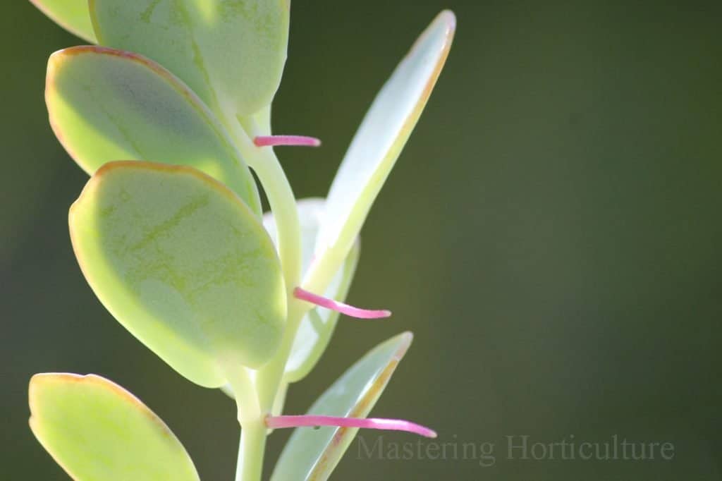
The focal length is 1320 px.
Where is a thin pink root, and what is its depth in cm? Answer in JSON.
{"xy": [348, 423], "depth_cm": 16.1}
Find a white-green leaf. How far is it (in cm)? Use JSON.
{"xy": [378, 145], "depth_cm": 17.5}
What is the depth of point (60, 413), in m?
0.162
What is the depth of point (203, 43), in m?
0.161
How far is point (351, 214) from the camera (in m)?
0.171
